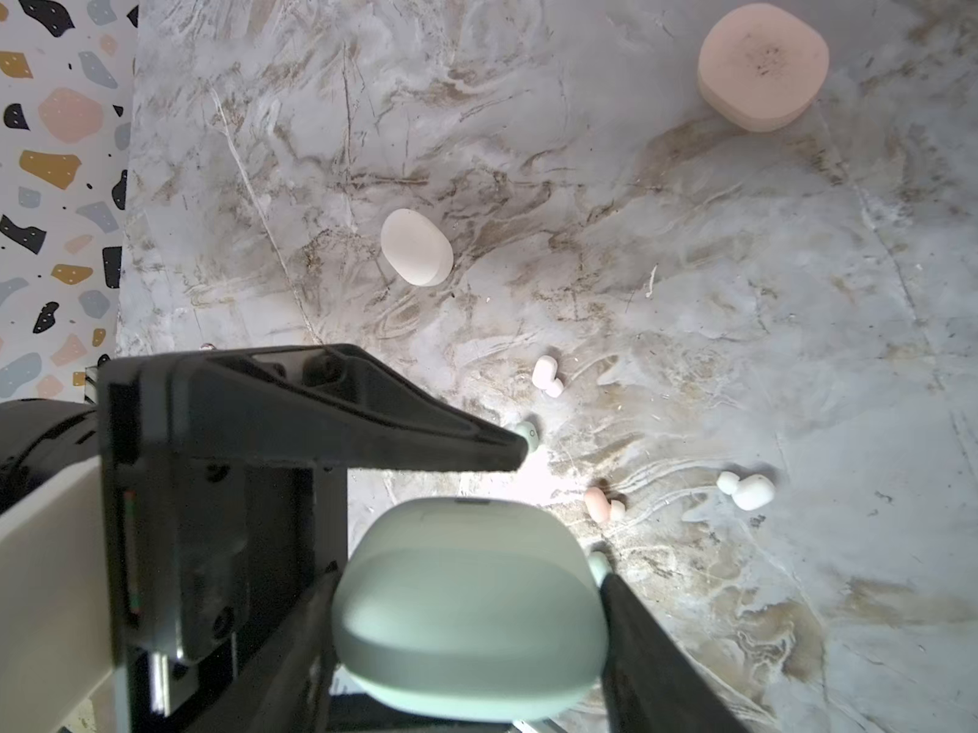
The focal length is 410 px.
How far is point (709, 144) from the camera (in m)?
0.234
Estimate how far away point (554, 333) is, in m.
0.285
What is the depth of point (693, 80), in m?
0.236
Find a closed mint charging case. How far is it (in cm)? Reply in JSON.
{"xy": [463, 608], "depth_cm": 8.2}
